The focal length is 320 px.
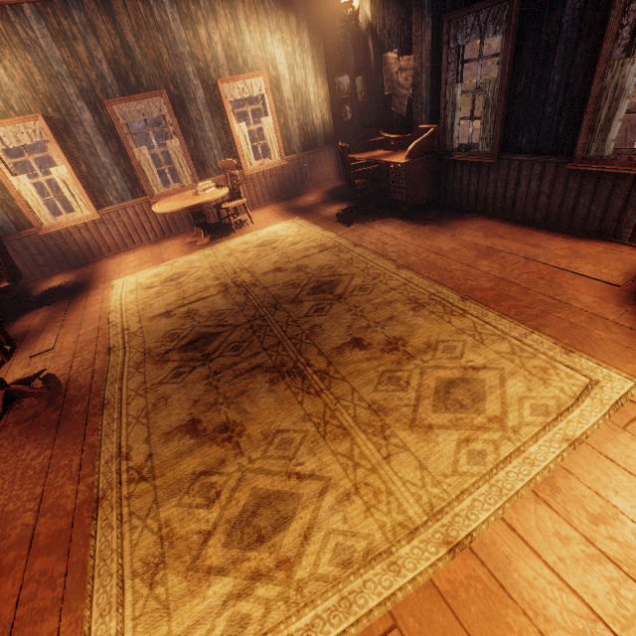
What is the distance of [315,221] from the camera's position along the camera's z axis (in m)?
6.01

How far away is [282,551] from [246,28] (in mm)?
8012

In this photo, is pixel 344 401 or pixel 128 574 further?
pixel 344 401

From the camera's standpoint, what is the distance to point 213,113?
20.7ft

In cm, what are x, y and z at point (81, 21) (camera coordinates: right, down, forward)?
(-371, -466, 499)

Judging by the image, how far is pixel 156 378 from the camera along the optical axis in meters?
3.03

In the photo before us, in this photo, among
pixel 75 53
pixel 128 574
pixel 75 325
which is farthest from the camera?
pixel 75 53

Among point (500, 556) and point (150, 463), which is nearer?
point (500, 556)

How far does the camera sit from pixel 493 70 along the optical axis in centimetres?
1706

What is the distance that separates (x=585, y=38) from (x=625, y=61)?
19.2 inches

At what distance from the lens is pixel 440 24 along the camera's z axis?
434cm

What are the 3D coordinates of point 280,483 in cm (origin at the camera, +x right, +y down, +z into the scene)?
(-23, 104, 200)

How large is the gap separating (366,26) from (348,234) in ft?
12.0

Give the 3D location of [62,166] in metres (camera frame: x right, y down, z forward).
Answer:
(-4.50, -2.67, 5.59)

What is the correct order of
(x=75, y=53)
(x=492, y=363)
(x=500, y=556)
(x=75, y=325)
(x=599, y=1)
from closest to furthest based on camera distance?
(x=500, y=556) < (x=492, y=363) < (x=599, y=1) < (x=75, y=325) < (x=75, y=53)

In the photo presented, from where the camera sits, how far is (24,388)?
127 inches

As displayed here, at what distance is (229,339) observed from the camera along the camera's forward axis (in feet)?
10.9

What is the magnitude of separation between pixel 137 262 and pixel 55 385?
10.4ft

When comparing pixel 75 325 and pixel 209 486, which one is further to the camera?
pixel 75 325

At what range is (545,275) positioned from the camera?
131 inches

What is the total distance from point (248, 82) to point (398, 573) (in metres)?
7.81

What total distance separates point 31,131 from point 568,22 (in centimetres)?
752

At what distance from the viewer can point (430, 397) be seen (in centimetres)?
231
